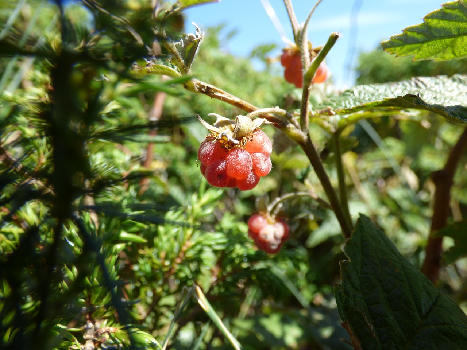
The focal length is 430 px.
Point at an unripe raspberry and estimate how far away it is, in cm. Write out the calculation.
Position in the image: (267, 233)
Opposite edges: (248, 220), (283, 242)
Apparent size = √((283 − 248)² + (242 − 220)²) = 41 px
Real size ≈ 1.1 cm
Distance from the camera = focal length × real size ÷ apparent size = 430 × 1.1 ÷ 41 = 11.5 cm
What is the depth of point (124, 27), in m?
0.060
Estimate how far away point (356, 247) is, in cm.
9.0
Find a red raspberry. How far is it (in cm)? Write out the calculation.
Position in the image: (236, 162)
Opposite edges: (201, 169), (269, 156)
Apparent size = √((269 − 201)² + (169 − 156)²) = 69 px
Real size ≈ 1.3 cm
Distance from the camera = focal length × real size ÷ apparent size = 430 × 1.3 ÷ 69 = 8.1 cm
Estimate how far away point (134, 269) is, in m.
0.104
